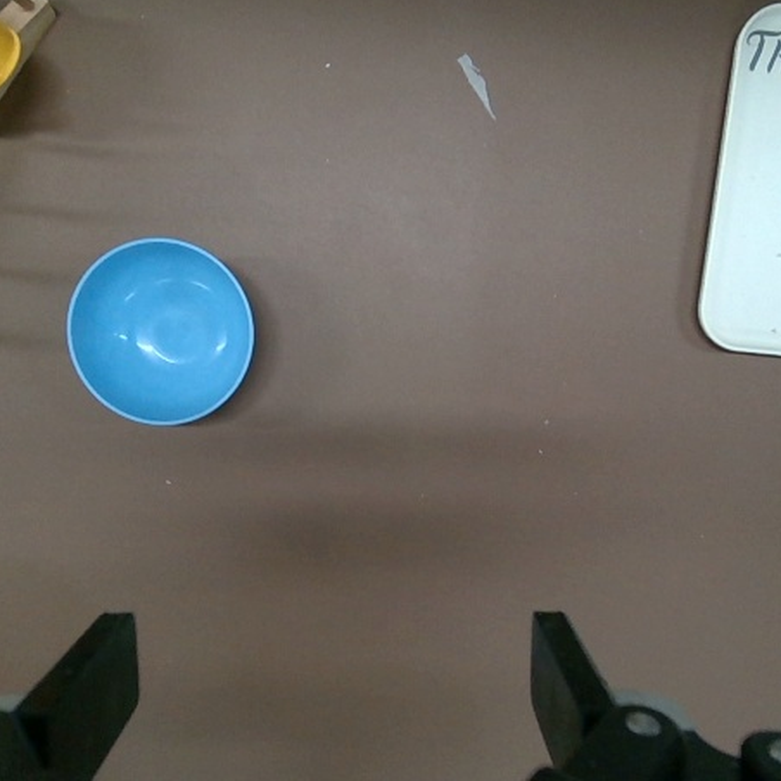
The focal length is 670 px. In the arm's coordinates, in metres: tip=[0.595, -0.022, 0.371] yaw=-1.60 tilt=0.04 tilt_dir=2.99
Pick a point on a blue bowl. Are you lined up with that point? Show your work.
Blue bowl: at (158, 332)
Spot straight below the gripper: (368, 391)
Offset right in the image ≈ -0.162 m
Offset up in the image ≈ 0.051 m
Image right, in the arm's axes = (cos(yaw), sin(yaw)) = (cos(-1.60), sin(-1.60)) = (-0.029, -1.000)
Image up, in the arm's axes = (-sin(yaw), cos(yaw)) = (1.000, -0.029)
Move = offset right * image right + offset up * image up = -0.162 * (-0.029, -1.000) + 0.051 * (1.000, -0.029) = (0.056, 0.161) m
Target = tip + move = (0.595, -0.022) + (0.056, 0.161) = (0.651, 0.139) m
Distance to move = sqrt(0.056^2 + 0.161^2) = 0.170 m
Lined up (within 0.02 m)? 0.170 >= 0.02, so no
